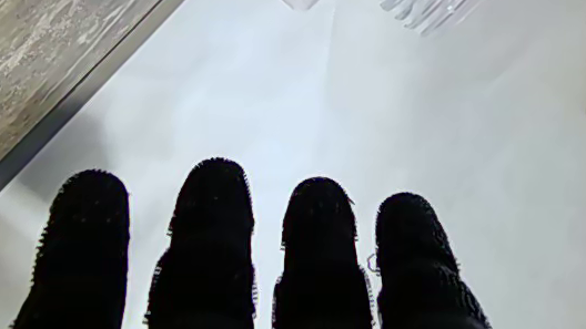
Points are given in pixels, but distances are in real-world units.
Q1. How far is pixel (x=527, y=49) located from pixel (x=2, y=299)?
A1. About 58.2 centimeters

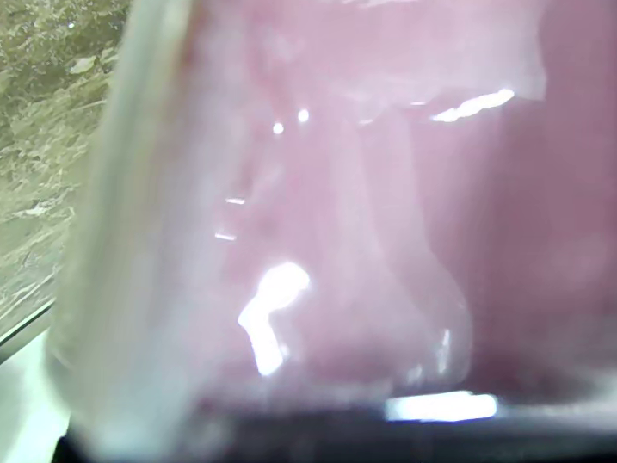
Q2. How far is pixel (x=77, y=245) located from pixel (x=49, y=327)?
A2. About 19.1 centimeters

